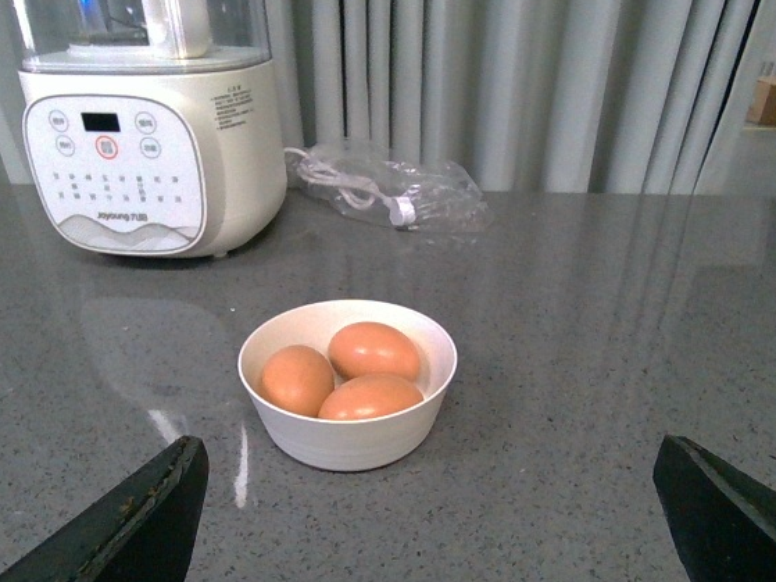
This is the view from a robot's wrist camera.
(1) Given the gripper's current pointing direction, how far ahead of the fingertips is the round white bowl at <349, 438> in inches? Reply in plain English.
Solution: Around 4.9in to go.
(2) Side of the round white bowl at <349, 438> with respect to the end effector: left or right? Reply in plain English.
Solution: Left.
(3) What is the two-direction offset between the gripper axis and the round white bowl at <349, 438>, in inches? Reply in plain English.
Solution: Move 0.8in to the left and 4.2in down.
